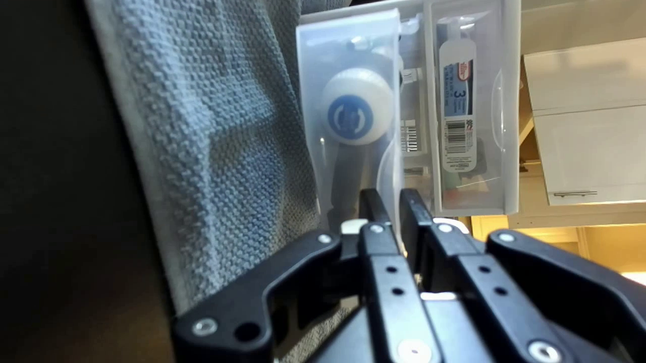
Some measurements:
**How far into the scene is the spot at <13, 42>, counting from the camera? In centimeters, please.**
It's about 9.3 cm away.

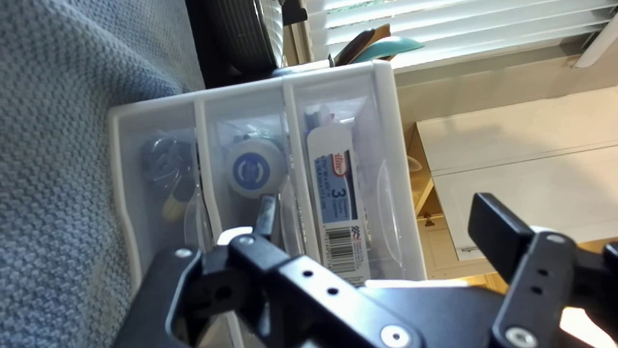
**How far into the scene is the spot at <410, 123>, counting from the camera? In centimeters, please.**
It's about 181.0 cm away.

